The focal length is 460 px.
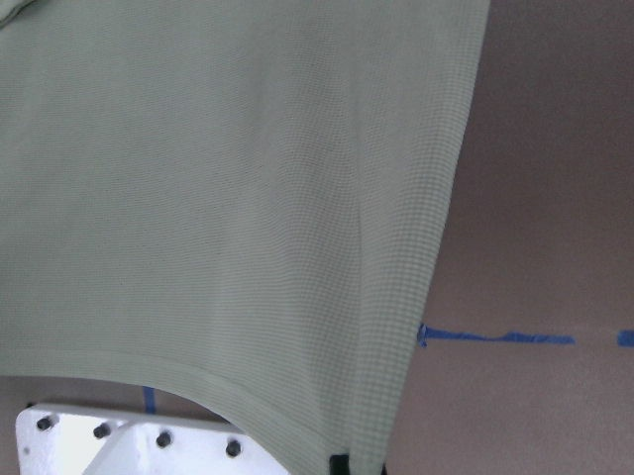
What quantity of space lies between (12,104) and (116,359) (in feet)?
0.772

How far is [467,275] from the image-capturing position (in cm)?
28.8

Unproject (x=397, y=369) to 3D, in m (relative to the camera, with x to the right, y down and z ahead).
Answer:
(0.028, 0.047, 0.161)

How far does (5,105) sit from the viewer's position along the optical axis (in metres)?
0.382

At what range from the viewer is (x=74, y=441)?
1.215 ft

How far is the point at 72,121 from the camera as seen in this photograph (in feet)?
1.192

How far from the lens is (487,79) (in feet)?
0.909

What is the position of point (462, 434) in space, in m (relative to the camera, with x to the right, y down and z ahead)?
(0.093, 0.129, 0.297)

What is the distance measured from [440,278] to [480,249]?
1.21 inches

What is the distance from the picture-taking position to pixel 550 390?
0.917 ft

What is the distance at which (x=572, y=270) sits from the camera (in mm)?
272

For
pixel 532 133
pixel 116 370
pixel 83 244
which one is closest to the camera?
pixel 532 133

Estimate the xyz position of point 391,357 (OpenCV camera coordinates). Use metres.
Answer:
(0.026, 0.043, 0.163)

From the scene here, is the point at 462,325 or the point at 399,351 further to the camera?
the point at 462,325

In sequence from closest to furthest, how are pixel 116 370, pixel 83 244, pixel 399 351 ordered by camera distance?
pixel 399 351
pixel 116 370
pixel 83 244

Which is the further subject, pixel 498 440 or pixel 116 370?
pixel 116 370

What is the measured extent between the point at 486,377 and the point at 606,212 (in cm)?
12.2

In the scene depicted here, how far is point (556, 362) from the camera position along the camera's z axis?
0.910 feet

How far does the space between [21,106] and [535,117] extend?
1.285 feet

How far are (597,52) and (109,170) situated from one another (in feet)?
1.098

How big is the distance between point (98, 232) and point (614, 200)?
34.5 centimetres

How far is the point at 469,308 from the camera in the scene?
28.9 centimetres
